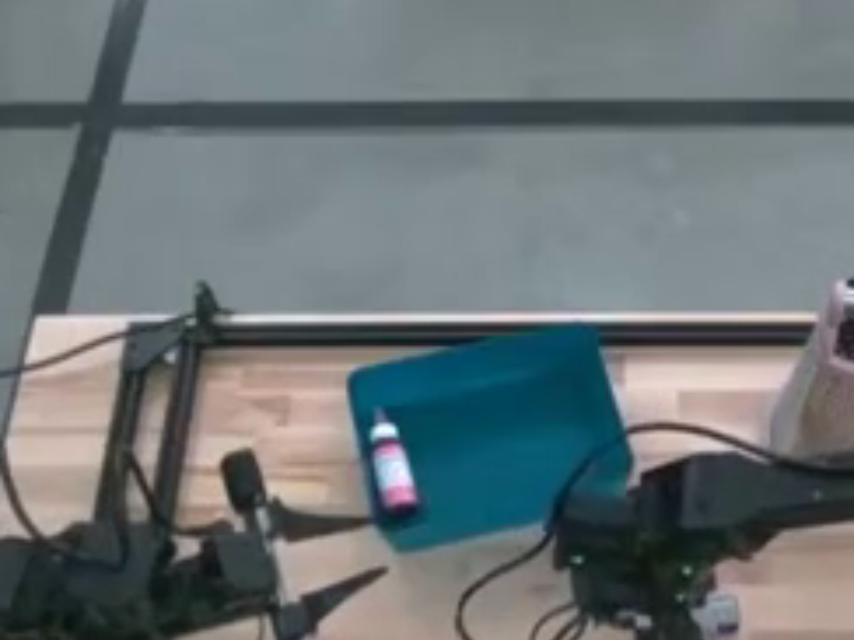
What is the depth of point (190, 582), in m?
0.810
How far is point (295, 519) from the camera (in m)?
0.841
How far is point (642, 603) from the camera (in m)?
0.922
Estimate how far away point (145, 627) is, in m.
0.804
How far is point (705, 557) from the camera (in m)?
0.795
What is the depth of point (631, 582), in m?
0.923
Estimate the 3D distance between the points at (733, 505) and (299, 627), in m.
0.331
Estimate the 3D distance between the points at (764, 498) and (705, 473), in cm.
5.0
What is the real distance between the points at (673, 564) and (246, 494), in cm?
31.9
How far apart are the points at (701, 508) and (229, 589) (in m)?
0.331
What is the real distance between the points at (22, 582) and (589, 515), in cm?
41.2
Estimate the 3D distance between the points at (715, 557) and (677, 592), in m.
0.110
